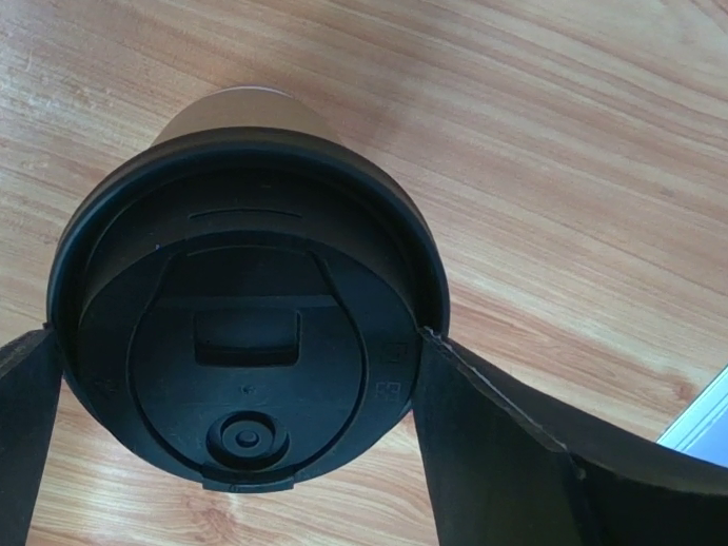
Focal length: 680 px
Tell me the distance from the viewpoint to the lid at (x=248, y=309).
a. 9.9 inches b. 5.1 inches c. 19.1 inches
b
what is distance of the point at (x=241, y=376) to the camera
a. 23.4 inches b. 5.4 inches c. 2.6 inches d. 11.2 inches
b
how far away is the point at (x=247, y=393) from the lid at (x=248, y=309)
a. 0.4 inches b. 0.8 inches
b
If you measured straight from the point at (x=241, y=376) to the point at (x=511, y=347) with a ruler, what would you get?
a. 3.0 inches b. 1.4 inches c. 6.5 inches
c
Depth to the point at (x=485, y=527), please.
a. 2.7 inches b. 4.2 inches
b
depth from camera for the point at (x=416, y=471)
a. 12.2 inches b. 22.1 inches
a
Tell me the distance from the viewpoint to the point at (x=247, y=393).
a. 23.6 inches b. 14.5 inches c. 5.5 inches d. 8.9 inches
c
